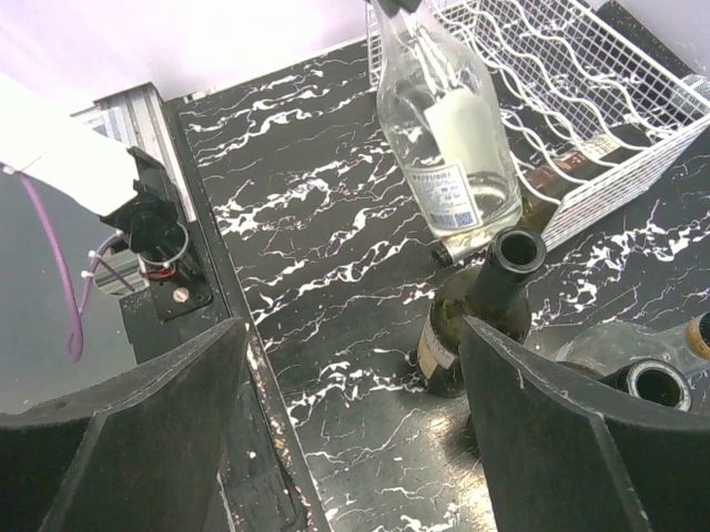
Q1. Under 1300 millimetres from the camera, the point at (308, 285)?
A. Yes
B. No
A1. A. Yes

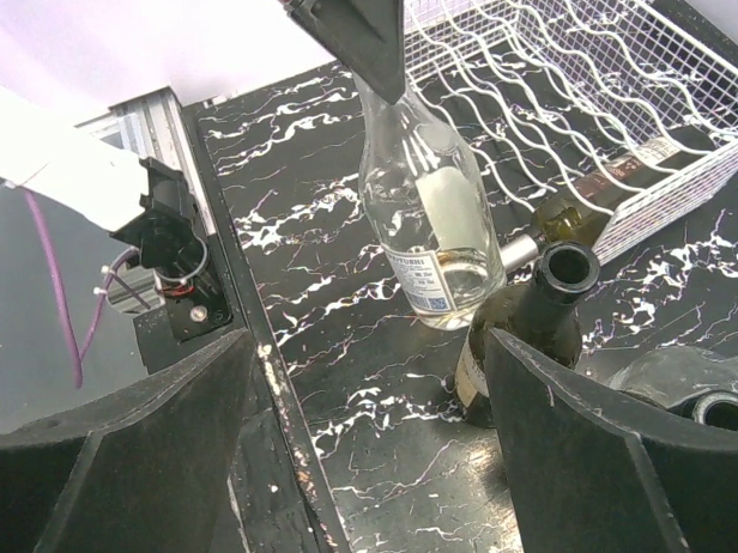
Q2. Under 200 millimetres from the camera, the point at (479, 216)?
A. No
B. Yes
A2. A. No

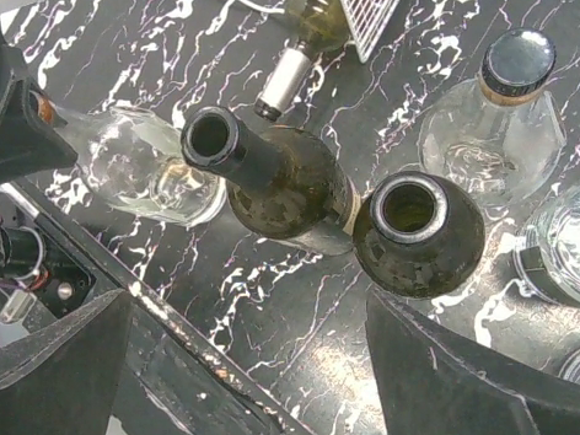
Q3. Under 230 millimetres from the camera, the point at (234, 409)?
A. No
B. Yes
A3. A. No

